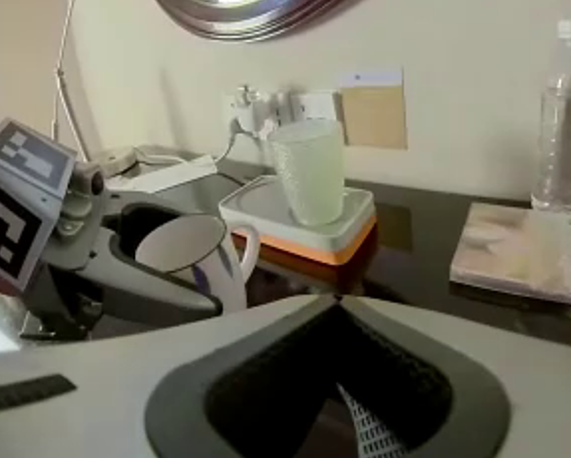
Question: In the actual world, pixel 233,52 is how far from the cup @ 184,243 in cm? Round it. Return JSON.
Answer: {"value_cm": 43}

Question: Find the depth of the cup @ 184,243. Measure in cm. Round it. Return JSON.
Answer: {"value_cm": 24}

Question: Pixel 434,168 closer than pixel 152,122? Return JSON.
Answer: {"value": true}

